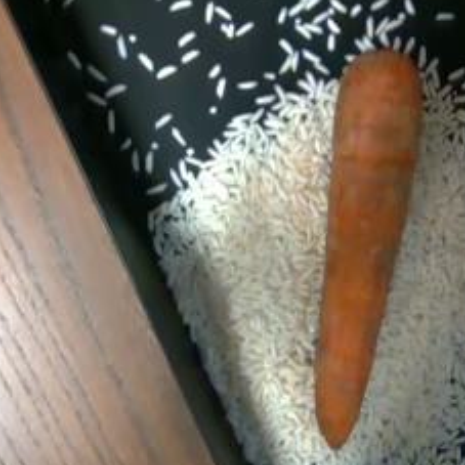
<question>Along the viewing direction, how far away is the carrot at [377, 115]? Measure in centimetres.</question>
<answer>~20.0 centimetres</answer>
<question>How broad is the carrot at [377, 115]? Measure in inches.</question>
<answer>~0.9 inches</answer>
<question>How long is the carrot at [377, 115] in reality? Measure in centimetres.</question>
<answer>~12.2 centimetres</answer>
